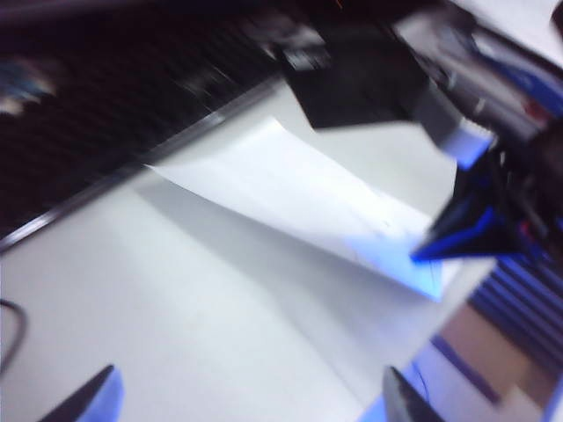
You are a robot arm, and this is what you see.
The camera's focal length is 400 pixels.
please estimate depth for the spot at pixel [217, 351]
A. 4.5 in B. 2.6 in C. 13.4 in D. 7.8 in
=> C. 13.4 in
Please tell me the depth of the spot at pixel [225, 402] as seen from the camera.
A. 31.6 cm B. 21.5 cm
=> A. 31.6 cm
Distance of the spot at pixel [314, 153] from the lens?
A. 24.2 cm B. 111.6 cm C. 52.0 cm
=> C. 52.0 cm
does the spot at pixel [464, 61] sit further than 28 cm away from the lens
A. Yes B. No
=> A. Yes
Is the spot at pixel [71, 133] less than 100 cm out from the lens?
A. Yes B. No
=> A. Yes
